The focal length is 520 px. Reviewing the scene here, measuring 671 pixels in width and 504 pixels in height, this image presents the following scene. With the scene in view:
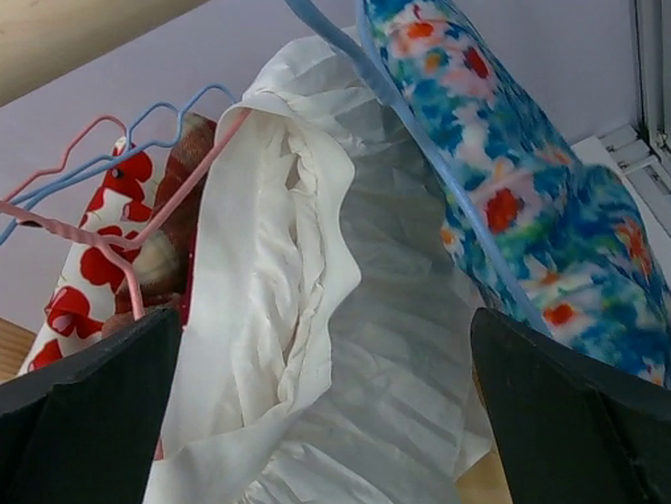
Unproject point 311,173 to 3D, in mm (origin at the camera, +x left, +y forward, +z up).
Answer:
(14, 308, 47)

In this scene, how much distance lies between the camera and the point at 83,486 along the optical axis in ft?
0.302

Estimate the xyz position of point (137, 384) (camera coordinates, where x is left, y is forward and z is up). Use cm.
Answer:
(4.6, 11.9, -3.1)

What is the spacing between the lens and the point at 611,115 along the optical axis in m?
0.647

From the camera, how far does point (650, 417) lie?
0.071m

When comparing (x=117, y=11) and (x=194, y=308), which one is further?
(x=194, y=308)

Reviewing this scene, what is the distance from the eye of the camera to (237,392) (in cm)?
25.9

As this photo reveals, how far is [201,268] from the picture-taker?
29.1cm

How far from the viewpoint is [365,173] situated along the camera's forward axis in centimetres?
30.4

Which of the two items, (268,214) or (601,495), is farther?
(268,214)

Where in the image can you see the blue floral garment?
(522, 184)

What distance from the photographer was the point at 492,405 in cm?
13.4

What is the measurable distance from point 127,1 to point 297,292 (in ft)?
0.614

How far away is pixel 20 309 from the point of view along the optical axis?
761 millimetres

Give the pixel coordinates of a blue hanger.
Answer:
(338,38)

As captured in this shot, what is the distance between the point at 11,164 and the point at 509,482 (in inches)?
23.80

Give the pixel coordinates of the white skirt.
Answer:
[338,368]

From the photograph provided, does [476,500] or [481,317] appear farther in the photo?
[476,500]

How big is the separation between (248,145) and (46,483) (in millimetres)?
240

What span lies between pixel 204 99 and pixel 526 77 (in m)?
0.355
